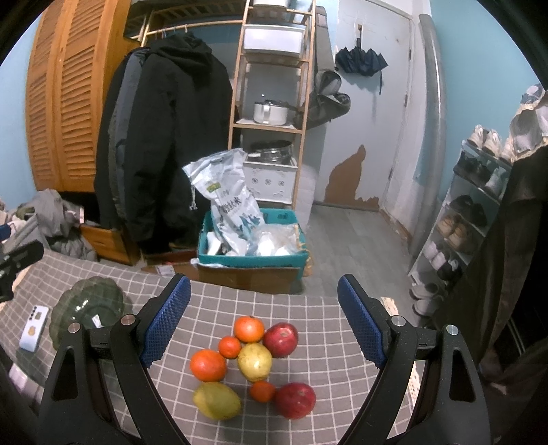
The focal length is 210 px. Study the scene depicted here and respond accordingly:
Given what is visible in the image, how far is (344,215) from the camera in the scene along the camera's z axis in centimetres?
169.3

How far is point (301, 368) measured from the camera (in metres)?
0.345

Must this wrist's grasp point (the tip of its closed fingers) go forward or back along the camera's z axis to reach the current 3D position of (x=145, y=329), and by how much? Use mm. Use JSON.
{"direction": "back", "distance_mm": 64}

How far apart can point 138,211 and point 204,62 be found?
2.021ft

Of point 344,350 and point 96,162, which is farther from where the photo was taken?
point 96,162

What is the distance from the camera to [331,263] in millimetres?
1180

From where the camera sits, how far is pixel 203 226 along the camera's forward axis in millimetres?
721

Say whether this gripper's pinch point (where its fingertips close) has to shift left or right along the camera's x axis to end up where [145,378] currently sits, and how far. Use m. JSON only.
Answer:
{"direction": "left", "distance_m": 0.038}

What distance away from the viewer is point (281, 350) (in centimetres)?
34.1

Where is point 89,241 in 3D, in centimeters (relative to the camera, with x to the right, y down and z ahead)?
(-97.1, 11.1, 86.8)

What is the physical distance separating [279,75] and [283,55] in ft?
0.907

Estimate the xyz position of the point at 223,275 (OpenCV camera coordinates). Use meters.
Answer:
(-0.134, 0.175, 0.663)

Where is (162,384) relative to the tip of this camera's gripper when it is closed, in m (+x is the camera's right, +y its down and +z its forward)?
(-0.189, 0.262, 0.136)

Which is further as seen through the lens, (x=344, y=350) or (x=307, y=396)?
(x=344, y=350)

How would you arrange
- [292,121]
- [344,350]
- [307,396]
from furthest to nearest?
[292,121] → [344,350] → [307,396]

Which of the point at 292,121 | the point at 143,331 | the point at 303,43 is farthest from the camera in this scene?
the point at 292,121

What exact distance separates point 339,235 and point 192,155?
1.138m

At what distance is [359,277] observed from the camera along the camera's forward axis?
42.62 inches

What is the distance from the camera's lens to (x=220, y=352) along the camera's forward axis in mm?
345

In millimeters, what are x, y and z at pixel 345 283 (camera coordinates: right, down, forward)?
(41, 32, 99)

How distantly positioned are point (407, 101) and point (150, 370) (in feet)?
7.094

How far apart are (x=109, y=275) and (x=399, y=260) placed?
1565 mm

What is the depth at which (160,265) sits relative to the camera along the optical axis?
2.831 feet

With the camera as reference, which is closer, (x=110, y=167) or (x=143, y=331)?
(x=143, y=331)

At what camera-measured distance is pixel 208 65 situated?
657 millimetres

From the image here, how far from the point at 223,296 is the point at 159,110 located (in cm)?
59.6

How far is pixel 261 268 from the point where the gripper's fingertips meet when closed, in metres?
0.541
